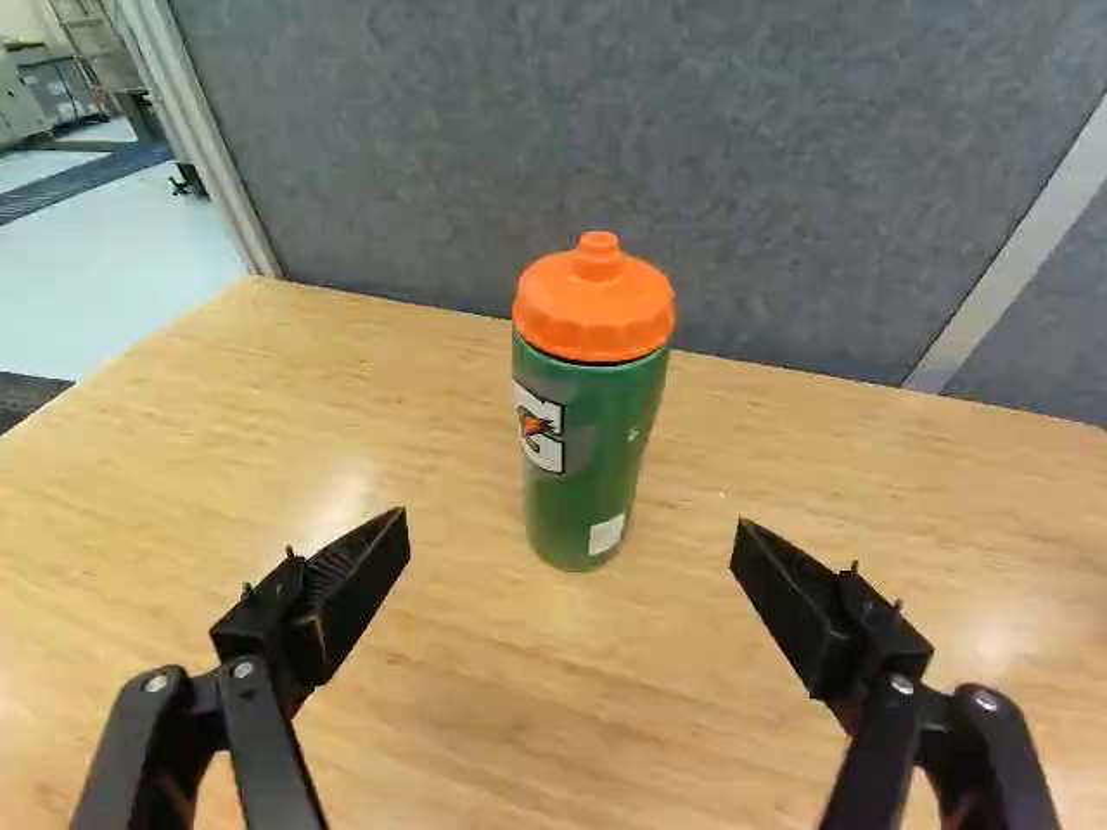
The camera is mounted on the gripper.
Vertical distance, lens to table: 29.1 cm
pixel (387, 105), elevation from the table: 20.5 cm
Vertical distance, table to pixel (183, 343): 0.0 cm
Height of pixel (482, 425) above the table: 0.0 cm
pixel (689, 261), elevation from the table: 9.0 cm
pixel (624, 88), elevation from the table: 23.2 cm
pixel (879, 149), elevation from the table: 20.8 cm
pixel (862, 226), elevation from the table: 14.6 cm
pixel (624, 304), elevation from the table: 20.6 cm
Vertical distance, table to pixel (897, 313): 6.8 cm
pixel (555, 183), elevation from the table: 15.0 cm
